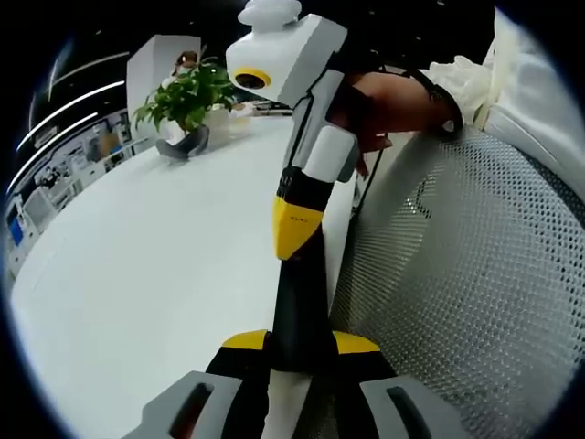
- Estimate the true distance between point (206,291) and point (264,128). Measure in cm.
- 81.7 cm
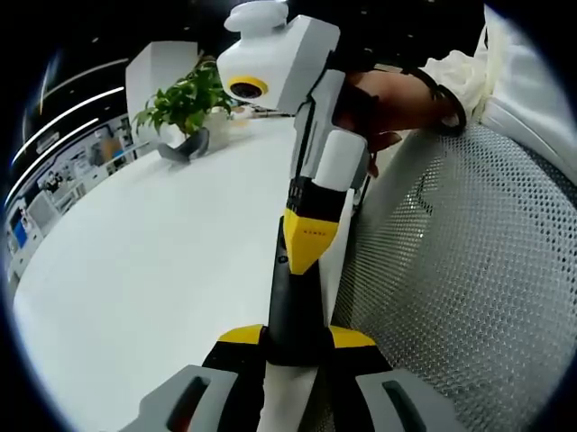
- Estimate the true distance between point (217,200) and point (140,179). Measure in cm.
- 39.9 cm
